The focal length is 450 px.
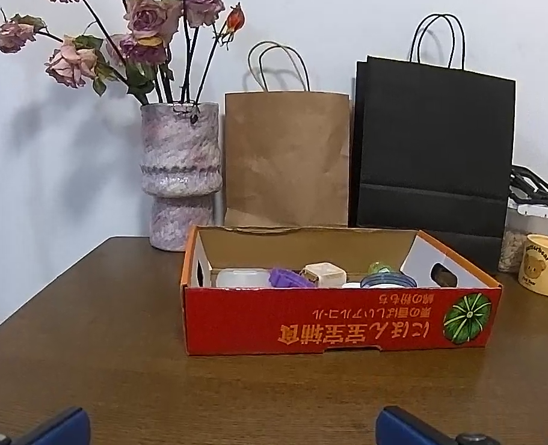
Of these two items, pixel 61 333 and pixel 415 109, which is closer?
pixel 61 333

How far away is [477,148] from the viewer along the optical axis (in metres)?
0.663

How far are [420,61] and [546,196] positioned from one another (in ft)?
1.048

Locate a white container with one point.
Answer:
(240, 278)

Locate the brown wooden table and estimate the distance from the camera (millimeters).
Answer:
(237, 416), 322 millimeters

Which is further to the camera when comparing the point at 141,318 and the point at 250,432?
the point at 141,318

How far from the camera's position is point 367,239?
0.644 metres

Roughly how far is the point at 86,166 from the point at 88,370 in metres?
0.546

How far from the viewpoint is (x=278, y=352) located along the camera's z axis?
1.368ft

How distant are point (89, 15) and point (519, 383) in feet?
2.910

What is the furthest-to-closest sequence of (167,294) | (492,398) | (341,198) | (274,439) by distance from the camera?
(341,198) > (167,294) > (492,398) > (274,439)

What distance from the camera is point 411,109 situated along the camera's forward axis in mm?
664

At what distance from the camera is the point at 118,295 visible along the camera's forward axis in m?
0.541

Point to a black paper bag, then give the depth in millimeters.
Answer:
(433, 151), 673 millimeters

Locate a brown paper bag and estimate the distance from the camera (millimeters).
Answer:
(287,157), 732 millimeters

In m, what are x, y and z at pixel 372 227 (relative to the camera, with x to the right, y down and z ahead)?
(0.155, 0.005, 0.698)

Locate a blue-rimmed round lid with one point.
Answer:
(388, 281)

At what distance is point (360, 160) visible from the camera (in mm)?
697

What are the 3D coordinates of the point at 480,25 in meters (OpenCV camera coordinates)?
(0.386, -0.381, 0.720)

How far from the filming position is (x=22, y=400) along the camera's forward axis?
1.031 ft

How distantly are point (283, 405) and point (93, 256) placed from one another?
47.1 centimetres

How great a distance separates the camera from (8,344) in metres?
0.401

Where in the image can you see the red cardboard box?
(343, 320)
